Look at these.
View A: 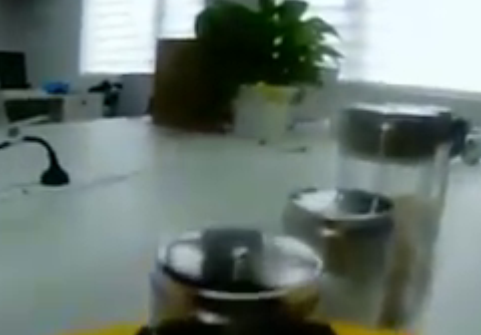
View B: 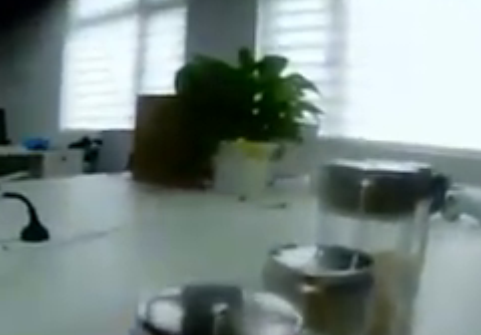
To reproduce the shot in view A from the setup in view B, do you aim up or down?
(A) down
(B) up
(A)

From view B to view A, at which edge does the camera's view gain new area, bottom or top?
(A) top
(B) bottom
(B)

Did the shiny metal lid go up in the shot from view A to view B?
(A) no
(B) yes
(A)

